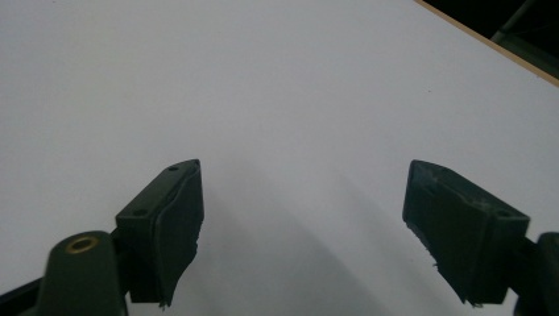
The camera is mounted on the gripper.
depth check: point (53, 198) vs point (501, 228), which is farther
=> Point (53, 198).
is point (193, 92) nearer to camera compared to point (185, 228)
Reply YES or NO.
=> NO.
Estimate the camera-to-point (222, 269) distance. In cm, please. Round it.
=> Approx. 11 centimetres.
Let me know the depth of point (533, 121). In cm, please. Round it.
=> Approx. 24 centimetres.
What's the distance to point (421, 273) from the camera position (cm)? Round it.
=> Approx. 13 centimetres.
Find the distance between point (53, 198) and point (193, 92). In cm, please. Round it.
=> Approx. 8 centimetres.
